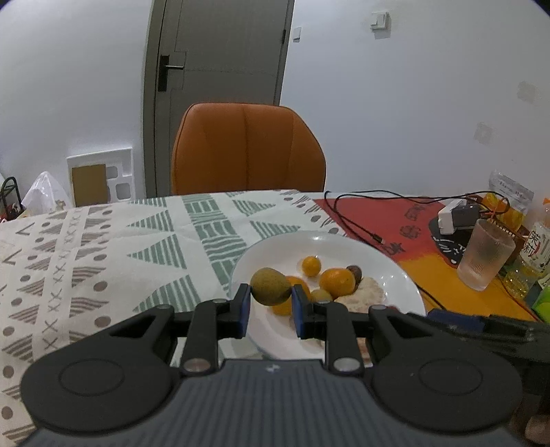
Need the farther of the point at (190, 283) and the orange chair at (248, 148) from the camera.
I'd go with the orange chair at (248, 148).
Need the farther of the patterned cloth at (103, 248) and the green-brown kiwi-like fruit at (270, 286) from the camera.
I'd go with the patterned cloth.
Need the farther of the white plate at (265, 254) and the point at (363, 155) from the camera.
I'd go with the point at (363, 155).
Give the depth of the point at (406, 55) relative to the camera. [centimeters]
66.9 cm.
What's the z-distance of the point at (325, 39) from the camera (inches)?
About 41.2 in from the camera.
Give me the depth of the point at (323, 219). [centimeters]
Depth: 41.3 cm.
